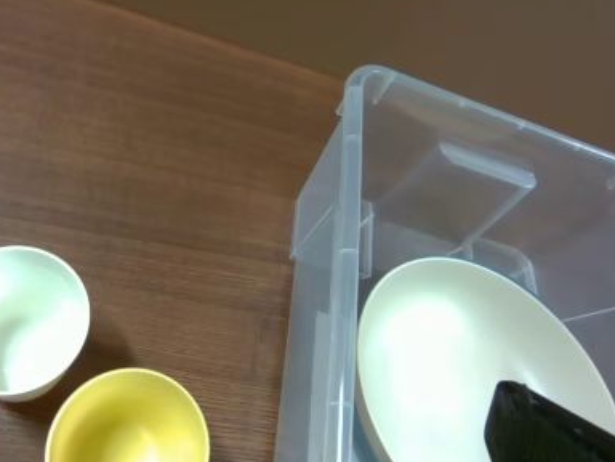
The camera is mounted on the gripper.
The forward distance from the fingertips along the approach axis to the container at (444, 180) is 319 mm.
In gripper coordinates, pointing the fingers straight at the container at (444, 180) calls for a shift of 162 mm right and 81 mm down.
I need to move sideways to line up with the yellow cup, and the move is 69 mm left.
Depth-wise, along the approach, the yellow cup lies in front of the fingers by 155 mm.
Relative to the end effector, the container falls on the right.
